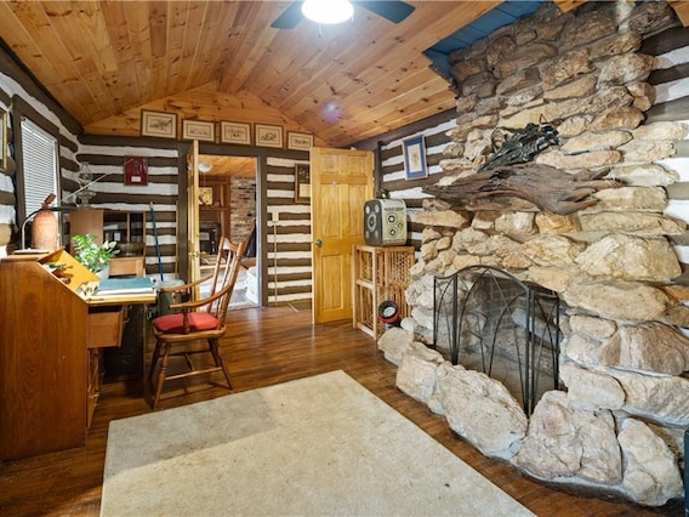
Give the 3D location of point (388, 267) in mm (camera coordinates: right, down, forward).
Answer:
(488, 100, 4389)

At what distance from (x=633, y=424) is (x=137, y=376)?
11.2 ft

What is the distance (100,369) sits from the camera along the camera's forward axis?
3.08m

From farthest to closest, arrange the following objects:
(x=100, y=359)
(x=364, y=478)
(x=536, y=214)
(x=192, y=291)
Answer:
(x=192, y=291)
(x=100, y=359)
(x=536, y=214)
(x=364, y=478)

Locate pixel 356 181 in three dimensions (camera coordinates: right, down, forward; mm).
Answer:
(144, -985, 5050)

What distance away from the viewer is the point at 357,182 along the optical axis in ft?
16.6

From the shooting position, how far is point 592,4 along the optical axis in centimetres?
231

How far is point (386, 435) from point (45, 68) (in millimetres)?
3515

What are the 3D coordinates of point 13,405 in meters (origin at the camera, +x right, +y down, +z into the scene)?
(-1.81, 0.81, 2.13)

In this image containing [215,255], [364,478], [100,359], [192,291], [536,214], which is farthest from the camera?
[215,255]

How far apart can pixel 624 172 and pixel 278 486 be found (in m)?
2.44

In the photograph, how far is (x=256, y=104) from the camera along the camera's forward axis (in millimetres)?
5426

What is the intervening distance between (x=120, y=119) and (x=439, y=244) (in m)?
4.15

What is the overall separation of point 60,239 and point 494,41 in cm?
398

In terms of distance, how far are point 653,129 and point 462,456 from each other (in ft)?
6.67

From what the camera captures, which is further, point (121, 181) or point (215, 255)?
point (215, 255)

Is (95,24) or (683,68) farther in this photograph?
(95,24)

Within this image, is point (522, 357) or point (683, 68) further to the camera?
point (522, 357)

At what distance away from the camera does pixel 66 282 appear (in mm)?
2467

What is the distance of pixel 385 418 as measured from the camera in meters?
2.62

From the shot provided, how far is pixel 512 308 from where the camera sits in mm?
2877

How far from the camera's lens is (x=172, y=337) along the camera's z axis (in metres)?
2.81

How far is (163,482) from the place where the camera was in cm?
199
